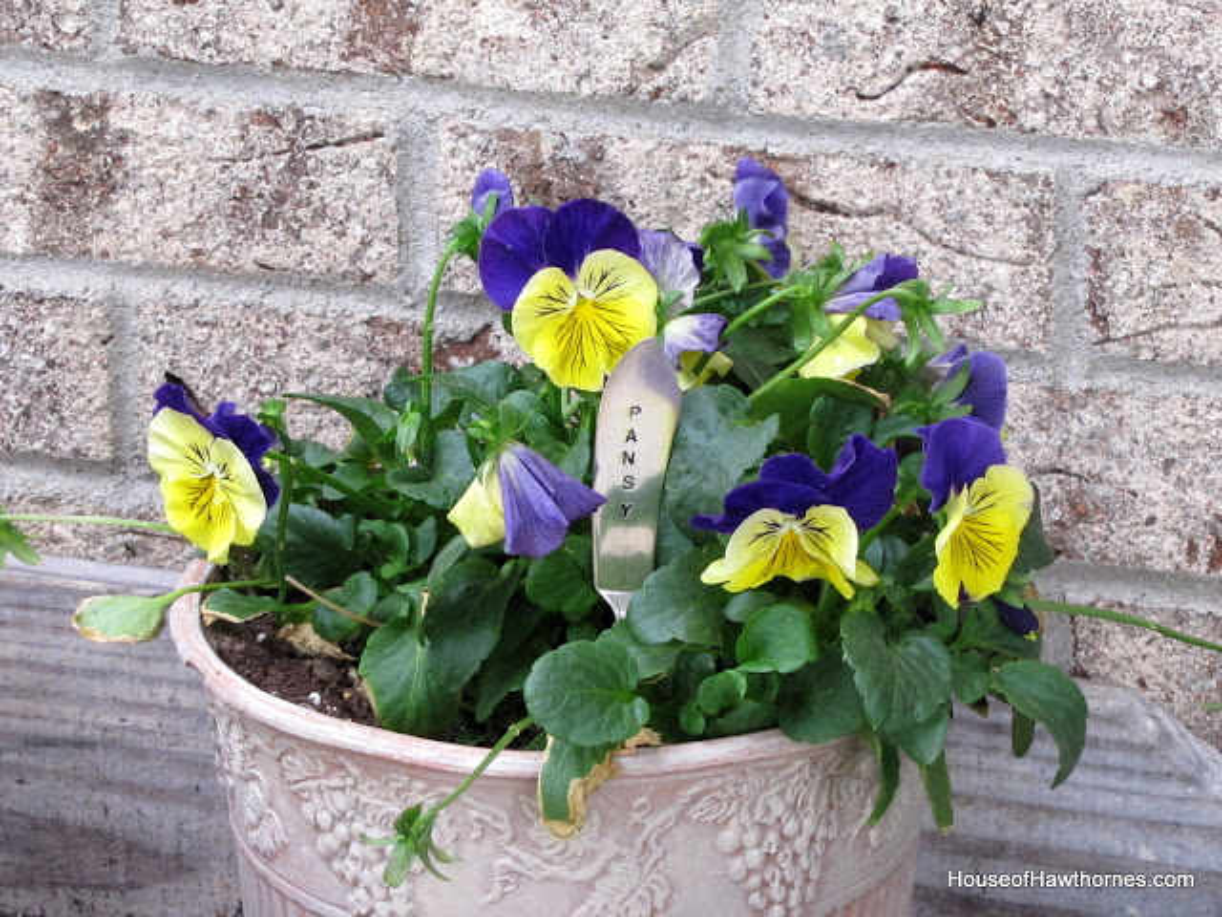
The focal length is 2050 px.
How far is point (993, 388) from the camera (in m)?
0.576
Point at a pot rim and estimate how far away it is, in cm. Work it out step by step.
Position in the image: (430, 747)
Endpoints: (184, 661), (848, 742)
Size in the image = sqrt((848 - 184)^2 + (742 - 661)^2) = 669 px
Actual size: about 16.9 cm
Depth = focal length * actual size / size in the image = 2050 * 16.9 / 669 = 51.8 cm
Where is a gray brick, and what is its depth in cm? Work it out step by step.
Position in the image: (823, 205)
Endpoints: (445, 148), (1047, 251)
Size in the image = sqrt((1047 - 445)^2 + (251 - 148)^2) = 611 px
Actual size: about 21.3 cm
Depth = focal length * actual size / size in the image = 2050 * 21.3 / 611 = 71.5 cm
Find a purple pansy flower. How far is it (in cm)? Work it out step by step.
Position in the image: (816, 488)
Endpoints: (692, 518), (898, 470)
Size in the image = sqrt((898 - 692)^2 + (518 - 470)^2) = 212 px
Actual size: about 5.2 cm
Depth = focal length * actual size / size in the image = 2050 * 5.2 / 212 = 50.3 cm
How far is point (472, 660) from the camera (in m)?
0.538
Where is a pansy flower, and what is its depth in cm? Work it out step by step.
Position in the image: (804, 520)
Endpoints: (701, 575), (896, 472)
Size in the image = sqrt((896 - 701)^2 + (575 - 472)^2) = 221 px
Actual size: about 5.5 cm
Depth = focal length * actual size / size in the image = 2050 * 5.5 / 221 = 51.0 cm
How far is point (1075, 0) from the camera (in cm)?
68.7
